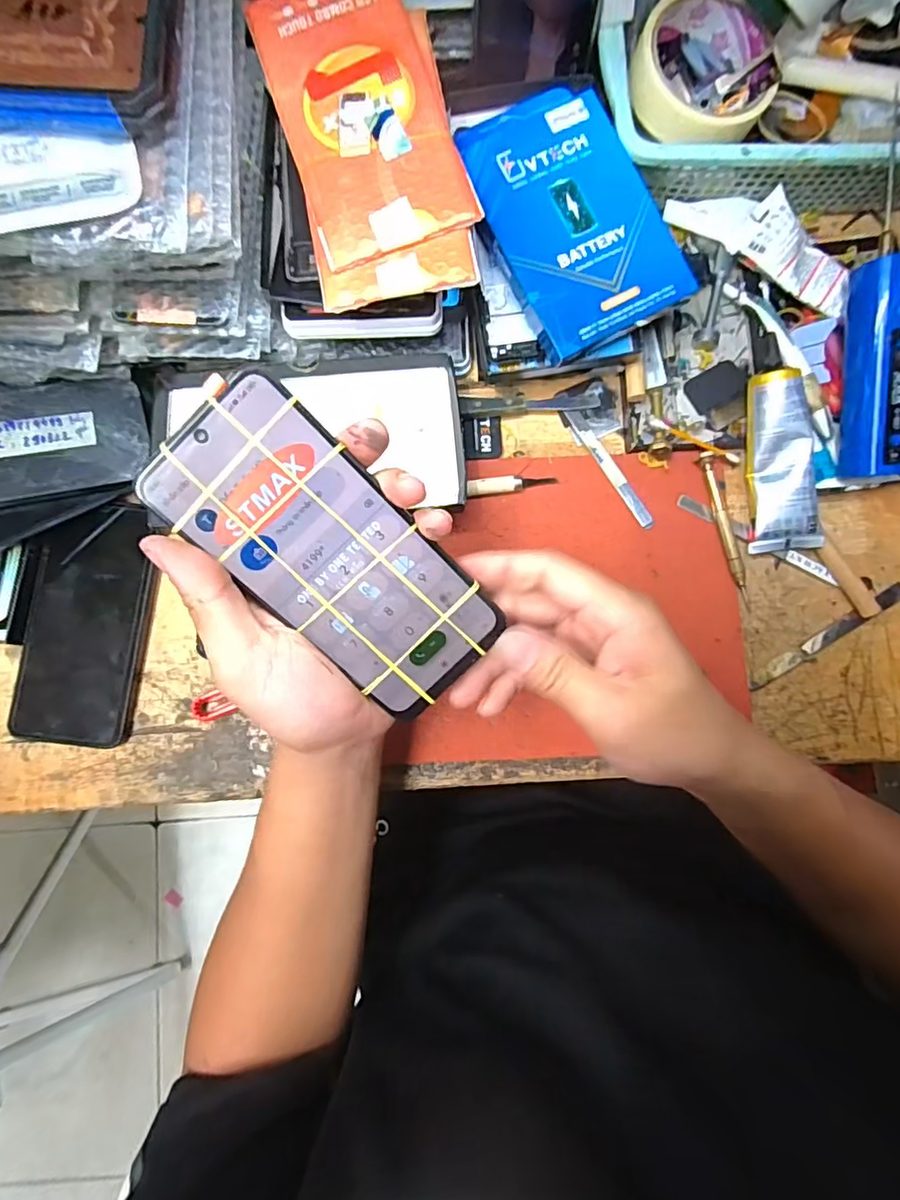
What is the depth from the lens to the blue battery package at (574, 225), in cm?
34.4
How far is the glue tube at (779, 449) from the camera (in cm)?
37.1
